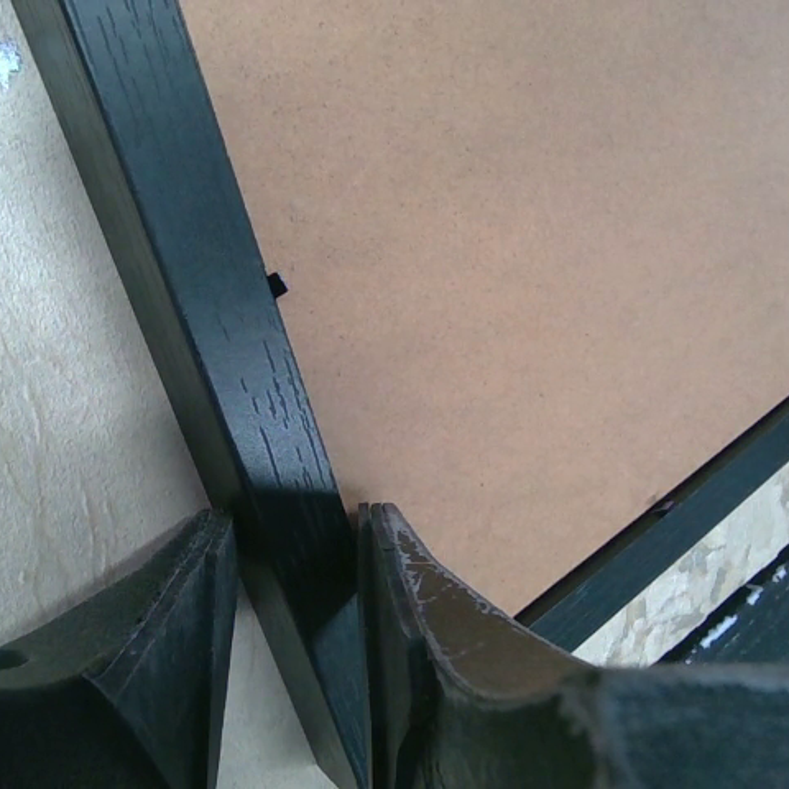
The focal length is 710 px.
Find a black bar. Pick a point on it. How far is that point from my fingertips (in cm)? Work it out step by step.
Where the fingertips would meet: pixel (300, 521), depth ≈ 14.8 cm
Black bar: pixel (110, 48), depth ≈ 11.0 cm
Ahead = object depth - fingertip depth = 11.0 - 14.8 = -3.8 cm
Right of the fingertips ≈ -2.8 cm
Down from the fingertips ≈ -8.0 cm
Total distance = √(ahead² + right² + down²) = √((-3.8)² + (-2.8)² + (-8.0)²) = 9.3 cm
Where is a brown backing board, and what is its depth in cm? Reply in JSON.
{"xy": [605, 204], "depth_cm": 18.4}
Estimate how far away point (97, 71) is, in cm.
10.9
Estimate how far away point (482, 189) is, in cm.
16.1
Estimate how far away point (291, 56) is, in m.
0.132
